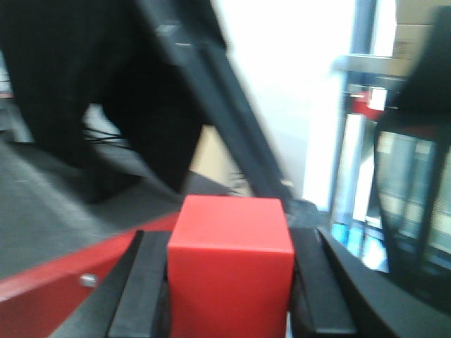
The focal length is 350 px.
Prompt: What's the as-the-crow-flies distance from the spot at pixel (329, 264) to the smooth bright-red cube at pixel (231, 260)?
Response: 26 mm.

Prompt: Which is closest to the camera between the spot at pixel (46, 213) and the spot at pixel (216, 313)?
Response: The spot at pixel (216, 313).

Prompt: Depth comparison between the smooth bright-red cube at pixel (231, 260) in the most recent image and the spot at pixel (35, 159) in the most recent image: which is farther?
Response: The spot at pixel (35, 159) in the most recent image.

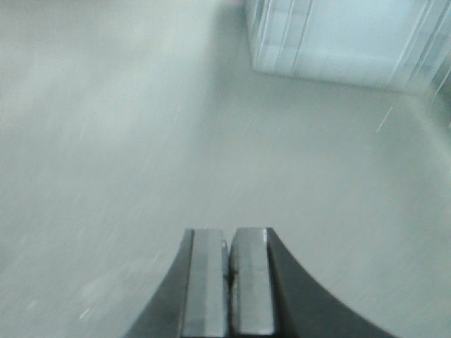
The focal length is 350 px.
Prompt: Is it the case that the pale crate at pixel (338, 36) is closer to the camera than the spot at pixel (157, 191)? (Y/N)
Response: N.

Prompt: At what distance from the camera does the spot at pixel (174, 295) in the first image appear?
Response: 90 mm.

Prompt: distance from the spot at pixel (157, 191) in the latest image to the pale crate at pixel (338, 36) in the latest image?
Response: 495 mm.

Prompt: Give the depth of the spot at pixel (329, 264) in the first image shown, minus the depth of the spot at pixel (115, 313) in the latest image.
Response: -192 mm.

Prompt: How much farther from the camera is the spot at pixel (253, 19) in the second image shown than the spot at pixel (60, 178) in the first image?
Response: 122 mm.

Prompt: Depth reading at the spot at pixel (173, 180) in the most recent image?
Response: 423 mm.

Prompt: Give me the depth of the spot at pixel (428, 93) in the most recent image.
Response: 759 mm.

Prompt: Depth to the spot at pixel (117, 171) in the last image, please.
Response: 420 mm.

